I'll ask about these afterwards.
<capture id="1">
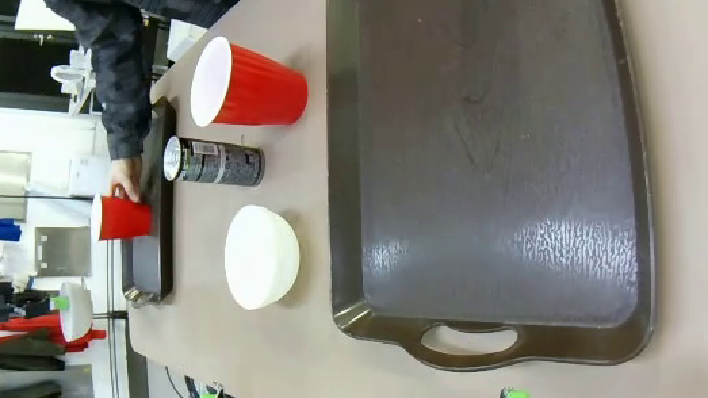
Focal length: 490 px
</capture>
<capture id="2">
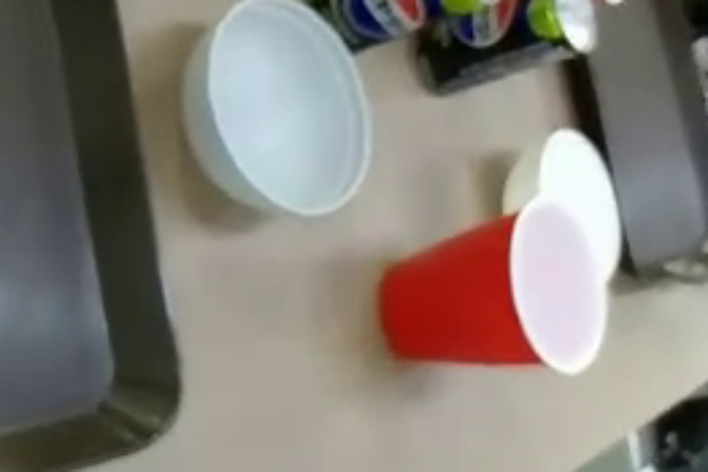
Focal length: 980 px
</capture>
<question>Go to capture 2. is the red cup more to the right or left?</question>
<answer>right</answer>
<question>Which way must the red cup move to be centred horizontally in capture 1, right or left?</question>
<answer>right</answer>
